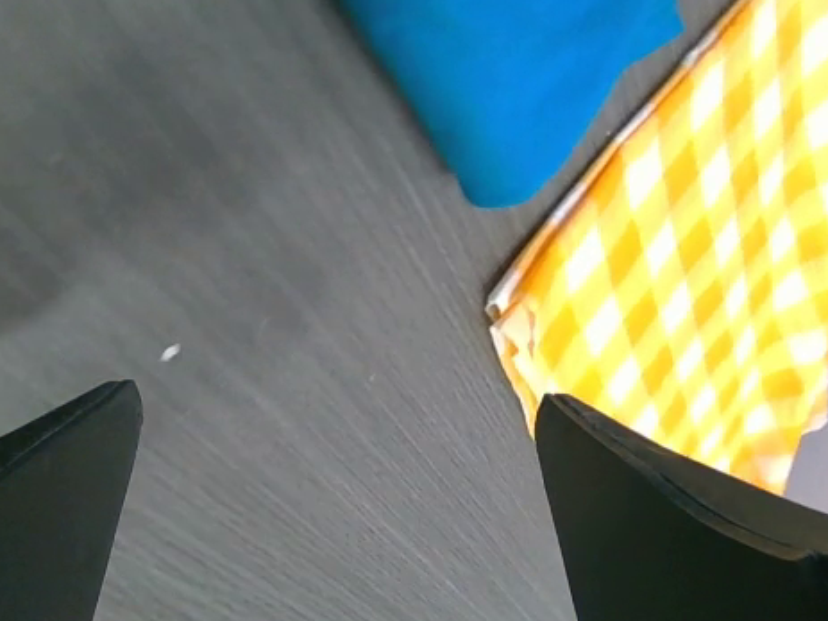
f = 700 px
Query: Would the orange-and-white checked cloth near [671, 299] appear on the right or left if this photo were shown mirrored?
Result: Left
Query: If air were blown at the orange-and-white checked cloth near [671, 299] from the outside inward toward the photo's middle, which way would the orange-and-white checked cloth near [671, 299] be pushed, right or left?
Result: Left
